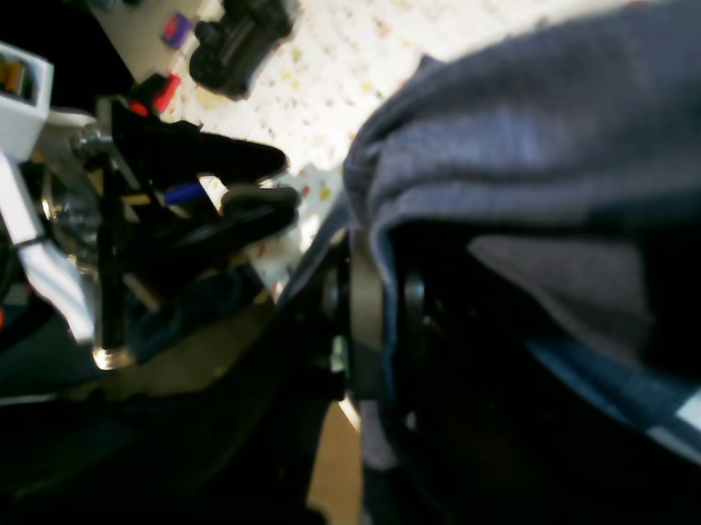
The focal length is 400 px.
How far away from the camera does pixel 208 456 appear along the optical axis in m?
0.052

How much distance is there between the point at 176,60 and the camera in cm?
56.0

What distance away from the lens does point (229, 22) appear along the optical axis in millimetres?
454

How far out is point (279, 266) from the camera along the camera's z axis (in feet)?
1.040

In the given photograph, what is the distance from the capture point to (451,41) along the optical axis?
0.282 m

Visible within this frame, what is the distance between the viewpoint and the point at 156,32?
2.078 feet
